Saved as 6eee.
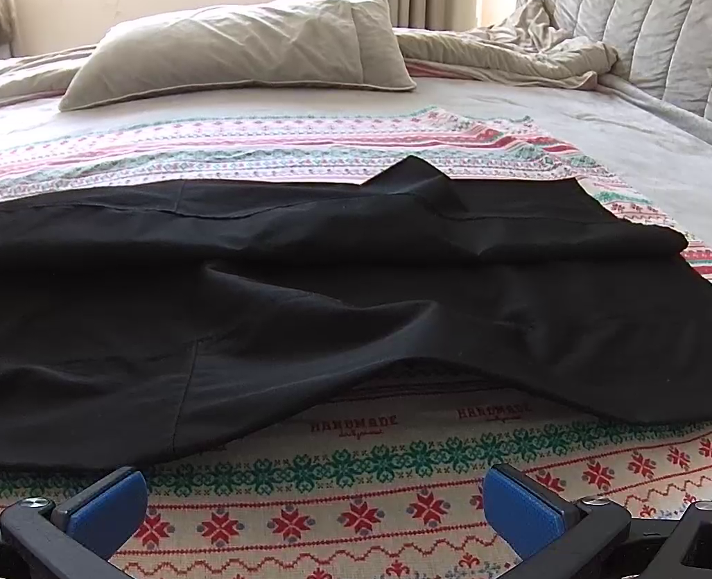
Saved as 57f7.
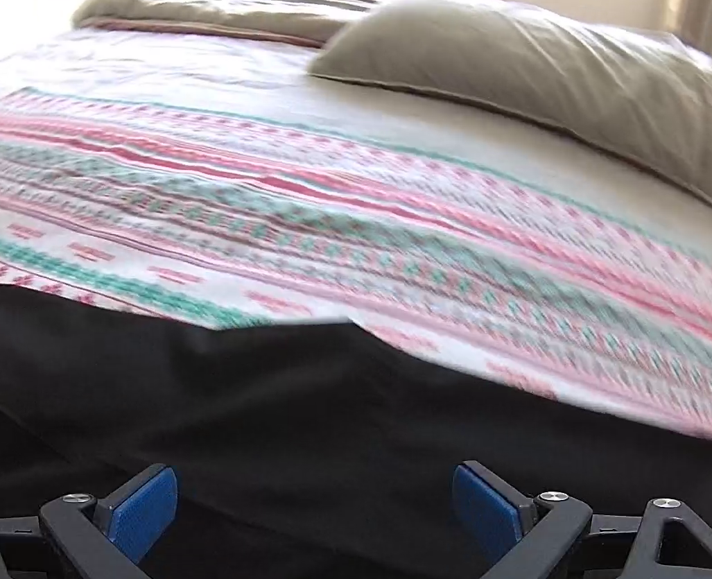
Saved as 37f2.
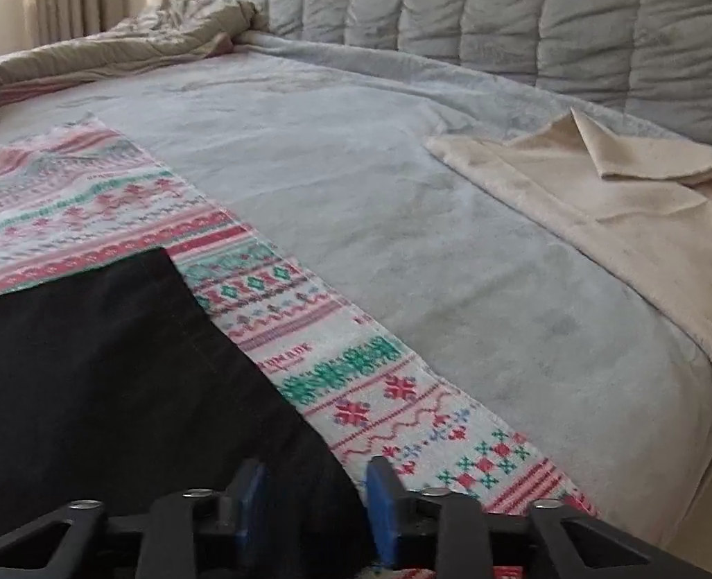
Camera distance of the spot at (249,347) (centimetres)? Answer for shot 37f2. 24.6 cm
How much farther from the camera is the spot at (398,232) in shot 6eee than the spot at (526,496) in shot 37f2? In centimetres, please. 15.9 cm
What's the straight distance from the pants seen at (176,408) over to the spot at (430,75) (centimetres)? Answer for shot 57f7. 59.4 cm
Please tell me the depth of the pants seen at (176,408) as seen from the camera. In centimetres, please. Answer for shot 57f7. 19.2 cm
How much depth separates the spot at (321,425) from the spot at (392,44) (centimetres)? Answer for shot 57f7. 46.5 cm
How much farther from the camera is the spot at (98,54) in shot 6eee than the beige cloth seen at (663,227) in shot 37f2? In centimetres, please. 45.4 cm
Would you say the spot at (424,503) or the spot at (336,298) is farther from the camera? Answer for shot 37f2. the spot at (336,298)
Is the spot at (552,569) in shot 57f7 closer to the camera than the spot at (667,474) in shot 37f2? yes
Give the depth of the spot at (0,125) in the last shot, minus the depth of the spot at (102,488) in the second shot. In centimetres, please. 48.1 cm
